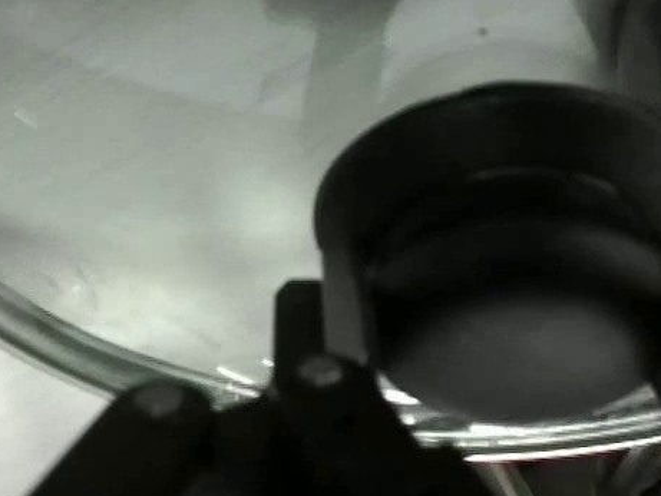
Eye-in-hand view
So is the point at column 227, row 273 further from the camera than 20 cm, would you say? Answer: yep
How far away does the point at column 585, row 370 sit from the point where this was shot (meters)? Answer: approx. 0.160 m
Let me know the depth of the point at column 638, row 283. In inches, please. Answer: approx. 6.0 in
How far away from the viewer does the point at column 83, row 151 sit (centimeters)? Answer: approx. 22.6 cm
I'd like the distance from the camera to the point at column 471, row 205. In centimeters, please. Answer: approx. 15.5 cm
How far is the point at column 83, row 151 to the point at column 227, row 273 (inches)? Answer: approx. 1.8 in
